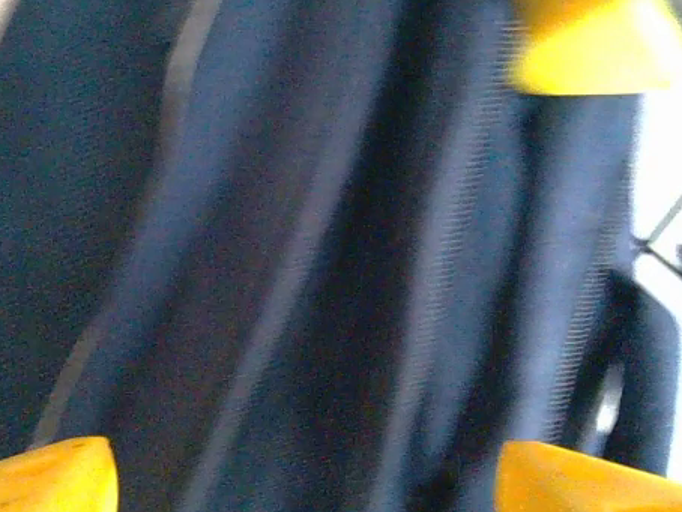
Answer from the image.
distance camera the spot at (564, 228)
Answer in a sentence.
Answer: The camera sees the spot at (564, 228) at a depth of 0.156 metres.
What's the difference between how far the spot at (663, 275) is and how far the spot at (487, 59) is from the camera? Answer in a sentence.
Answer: The depth of the spot at (663, 275) minus the depth of the spot at (487, 59) comes out to 0.164 metres.
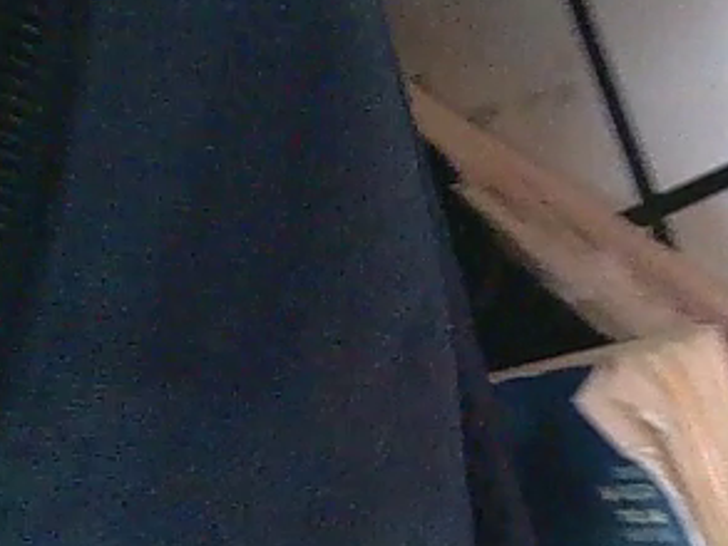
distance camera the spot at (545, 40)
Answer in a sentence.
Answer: The camera sees the spot at (545, 40) at a depth of 0.179 metres.
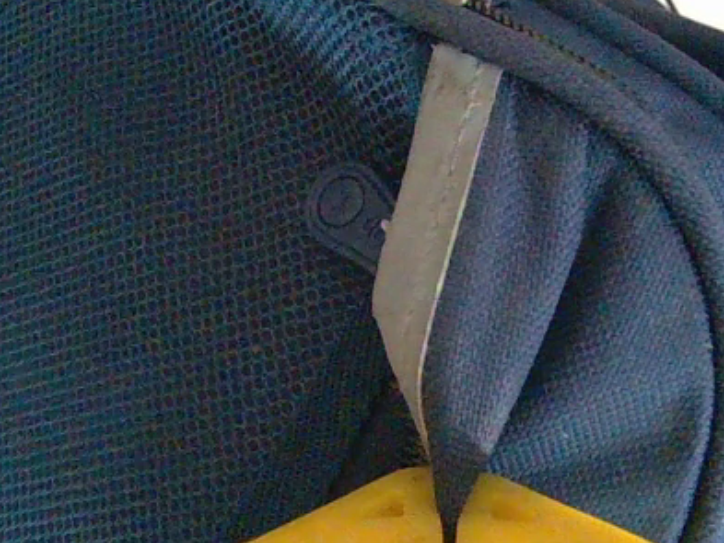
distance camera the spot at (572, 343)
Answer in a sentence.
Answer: The camera sees the spot at (572, 343) at a depth of 0.092 metres.
